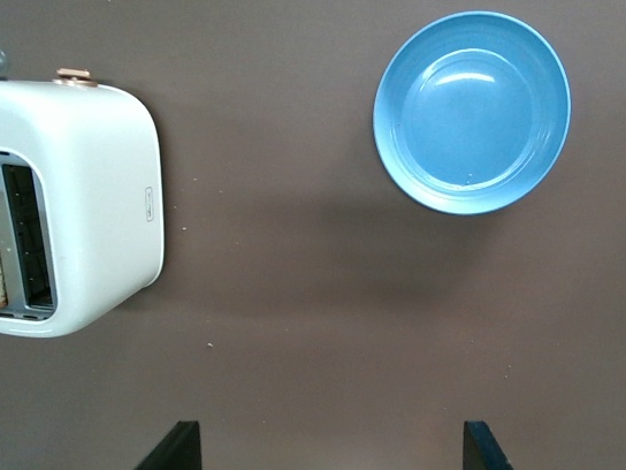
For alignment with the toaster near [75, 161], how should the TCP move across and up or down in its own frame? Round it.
left 23 centimetres / up 13 centimetres
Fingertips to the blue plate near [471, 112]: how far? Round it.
about 40 centimetres
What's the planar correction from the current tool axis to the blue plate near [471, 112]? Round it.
right 13 centimetres / up 19 centimetres
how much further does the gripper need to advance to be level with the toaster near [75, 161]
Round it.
about 21 centimetres
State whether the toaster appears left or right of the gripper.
left
